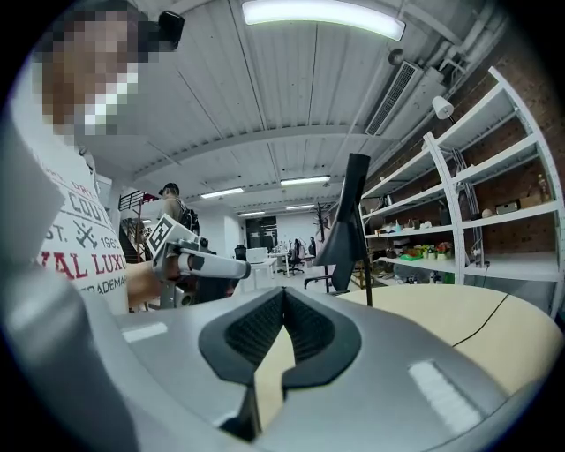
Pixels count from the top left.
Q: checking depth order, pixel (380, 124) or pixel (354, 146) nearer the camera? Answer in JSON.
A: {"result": "pixel (380, 124)"}
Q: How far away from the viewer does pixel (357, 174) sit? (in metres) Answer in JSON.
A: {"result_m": 0.24}
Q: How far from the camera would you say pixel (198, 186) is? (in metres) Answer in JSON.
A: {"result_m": 3.42}
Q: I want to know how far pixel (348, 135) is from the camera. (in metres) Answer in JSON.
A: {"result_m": 1.84}
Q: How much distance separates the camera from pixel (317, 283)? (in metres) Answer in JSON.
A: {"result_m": 3.10}
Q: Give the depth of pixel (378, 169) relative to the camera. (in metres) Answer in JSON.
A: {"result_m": 2.66}
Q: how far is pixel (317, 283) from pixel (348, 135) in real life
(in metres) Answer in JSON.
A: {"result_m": 3.22}
